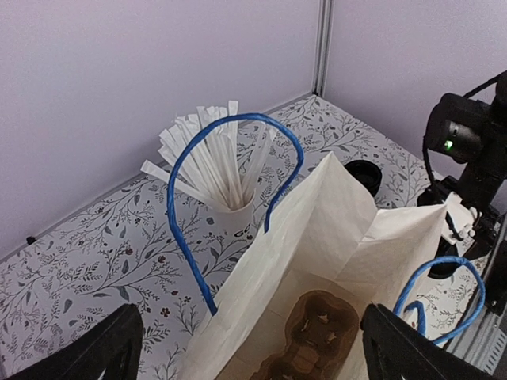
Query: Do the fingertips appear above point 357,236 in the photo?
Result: no
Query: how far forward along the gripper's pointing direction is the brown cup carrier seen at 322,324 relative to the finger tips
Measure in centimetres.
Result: 19.1cm
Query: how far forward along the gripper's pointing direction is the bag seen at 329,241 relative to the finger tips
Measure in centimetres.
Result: 19.7cm
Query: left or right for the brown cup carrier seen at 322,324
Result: right
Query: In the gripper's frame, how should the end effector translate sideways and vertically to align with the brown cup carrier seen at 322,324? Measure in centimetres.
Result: right by 11.4cm / down by 27.9cm
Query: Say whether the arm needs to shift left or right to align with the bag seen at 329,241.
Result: right
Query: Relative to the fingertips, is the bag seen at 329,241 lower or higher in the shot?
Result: higher
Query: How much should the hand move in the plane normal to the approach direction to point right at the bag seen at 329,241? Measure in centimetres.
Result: right by 9.6cm / down by 11.2cm
